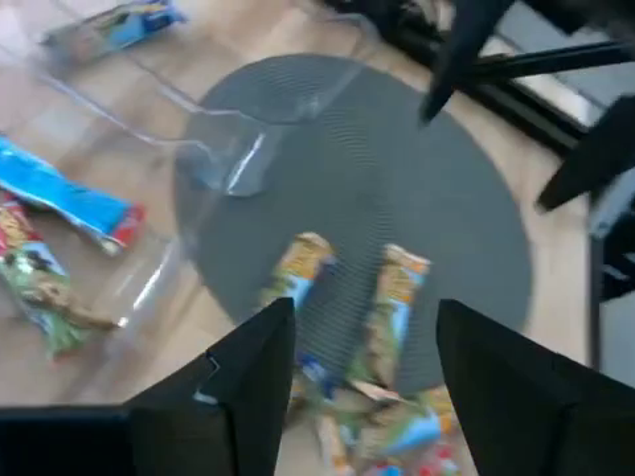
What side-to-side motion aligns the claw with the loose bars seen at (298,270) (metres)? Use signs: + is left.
+0.034

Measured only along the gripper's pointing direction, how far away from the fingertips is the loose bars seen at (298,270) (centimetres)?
21.5

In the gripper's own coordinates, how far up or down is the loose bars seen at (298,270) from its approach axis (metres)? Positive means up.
-0.082

